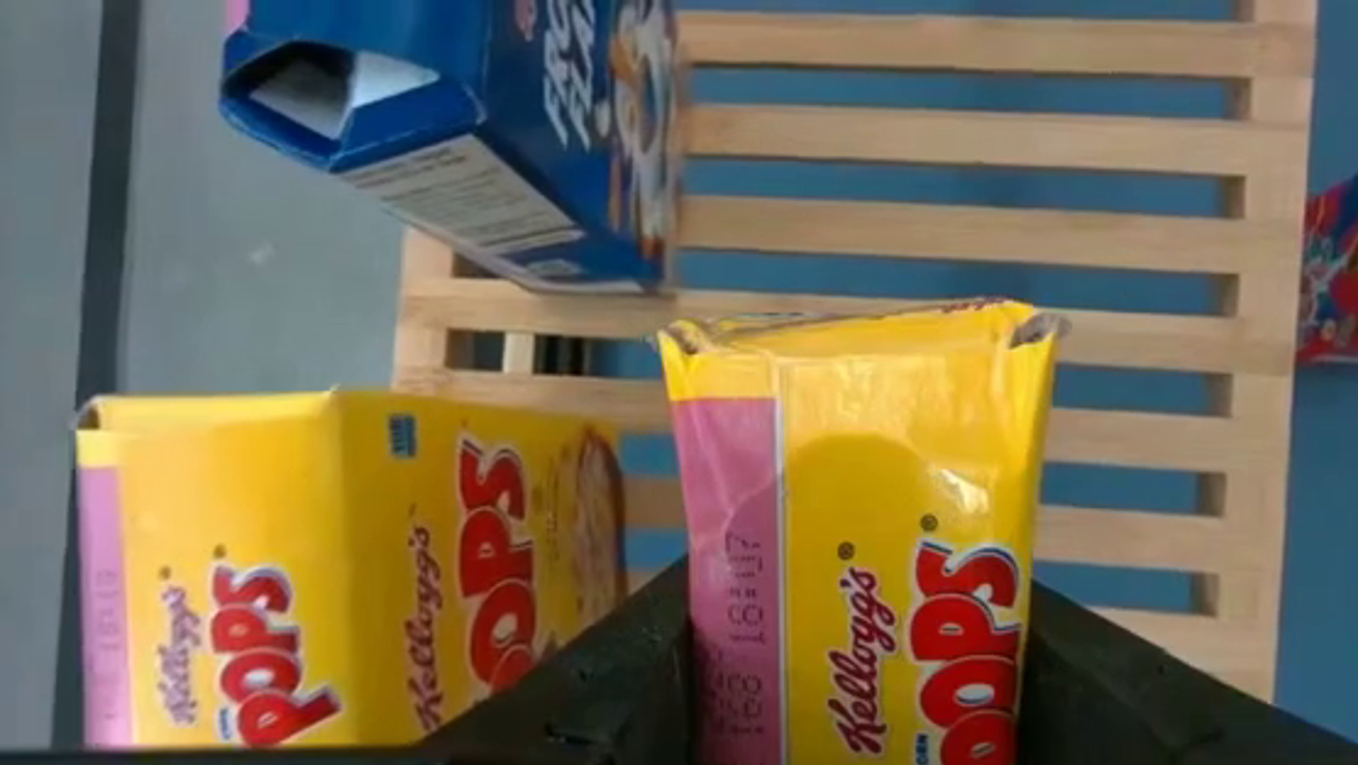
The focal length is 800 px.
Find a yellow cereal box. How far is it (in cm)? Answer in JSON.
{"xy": [860, 424], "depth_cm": 7.9}
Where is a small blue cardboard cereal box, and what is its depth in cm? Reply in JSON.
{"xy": [484, 108], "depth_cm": 10.9}
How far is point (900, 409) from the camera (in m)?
0.078
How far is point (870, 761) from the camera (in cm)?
8.0
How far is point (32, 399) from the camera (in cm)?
133.5
